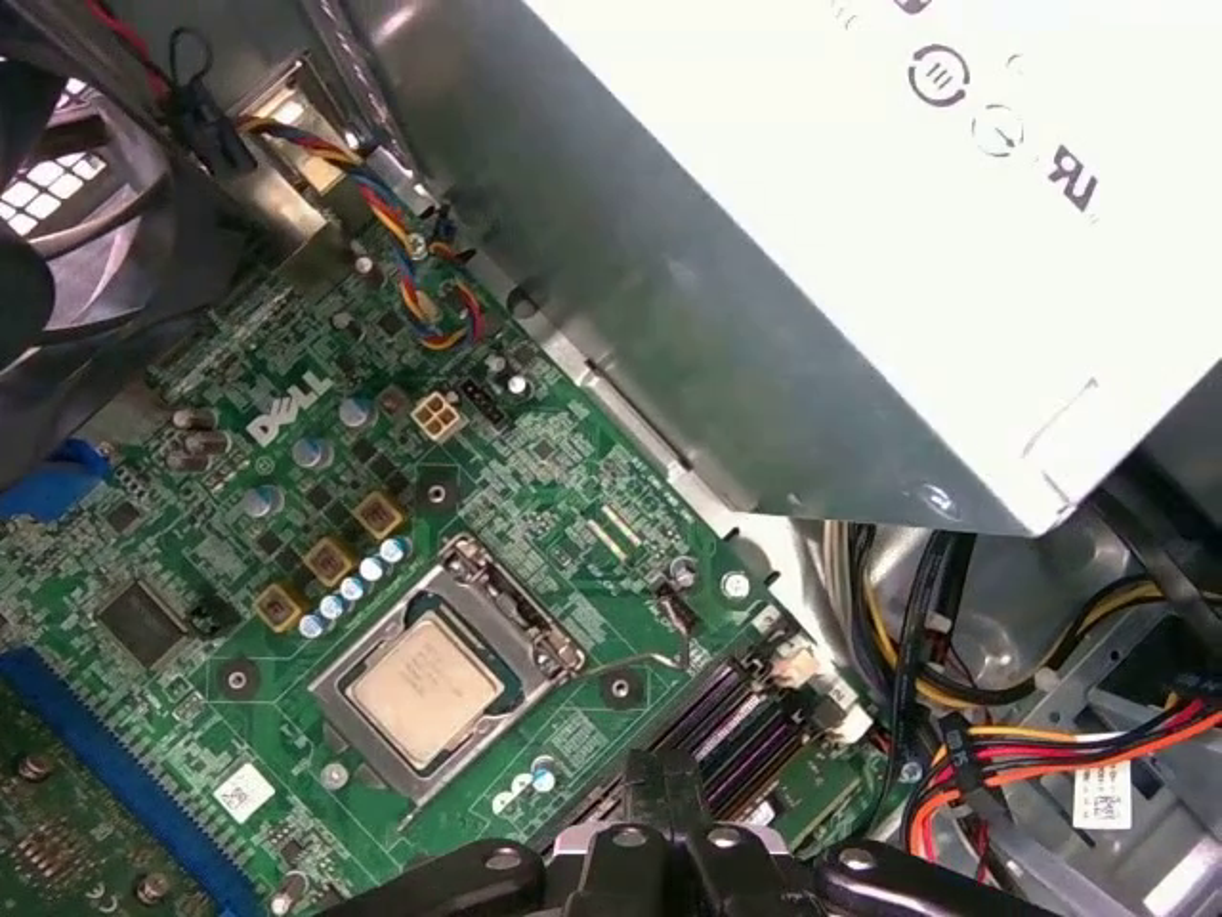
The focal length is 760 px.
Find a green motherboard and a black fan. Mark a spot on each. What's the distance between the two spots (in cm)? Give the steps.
Green motherboard: at (384, 600), depth ~ 20.9 cm
Black fan: at (163, 243), depth ~ 14.9 cm
Offset in the image plane ~ 8.6 cm
Depth offset = 20.9 - 14.9 = 6.0 cm
Total distance = sqrt(offset in the image plane**2 + depth offset**2) = sqrt(8.6**2 + 6.0**2) = 10.5 cm
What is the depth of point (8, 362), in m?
0.130
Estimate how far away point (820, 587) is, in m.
0.227
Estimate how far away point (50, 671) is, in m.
0.205
